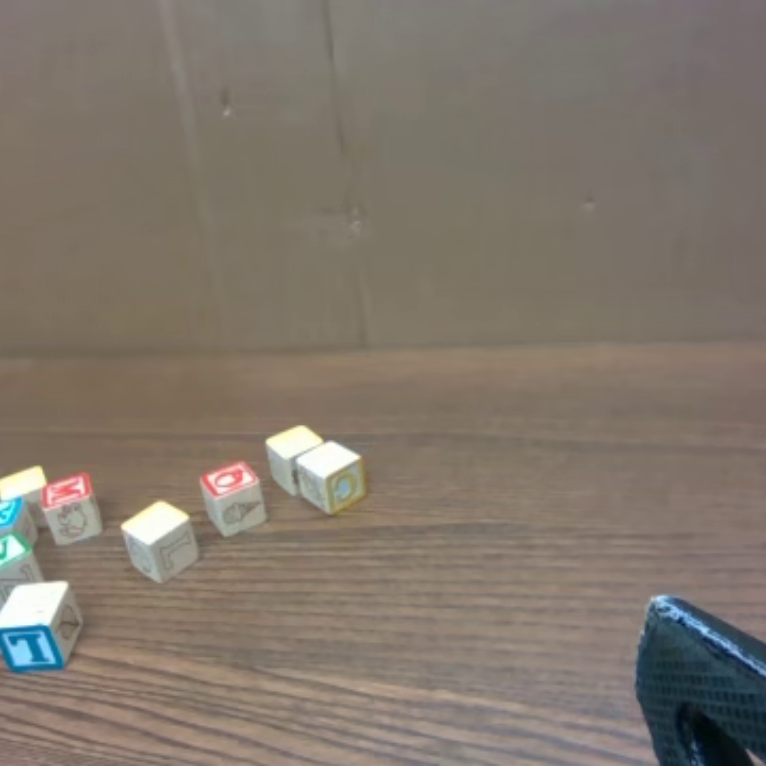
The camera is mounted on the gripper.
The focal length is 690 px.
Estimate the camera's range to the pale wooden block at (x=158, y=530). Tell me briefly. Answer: Somewhere near 39.2 centimetres.
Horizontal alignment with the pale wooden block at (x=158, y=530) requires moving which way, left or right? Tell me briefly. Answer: Left, no doubt.
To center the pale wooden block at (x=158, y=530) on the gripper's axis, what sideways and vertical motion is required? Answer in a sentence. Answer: Go 8.2 centimetres left and 16.9 centimetres down.
